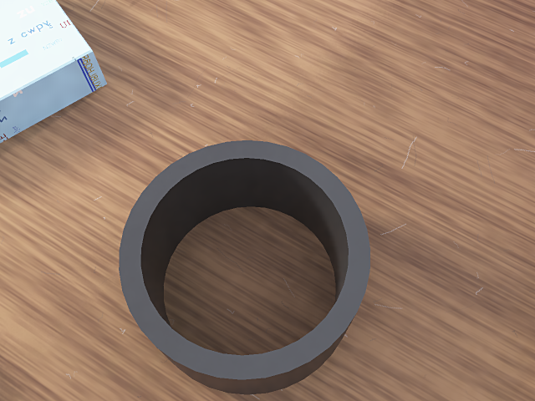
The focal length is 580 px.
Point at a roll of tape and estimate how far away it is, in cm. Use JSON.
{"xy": [219, 191], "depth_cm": 25.3}
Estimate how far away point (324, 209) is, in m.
0.234
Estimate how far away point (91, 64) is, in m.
0.283
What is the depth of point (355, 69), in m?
0.304
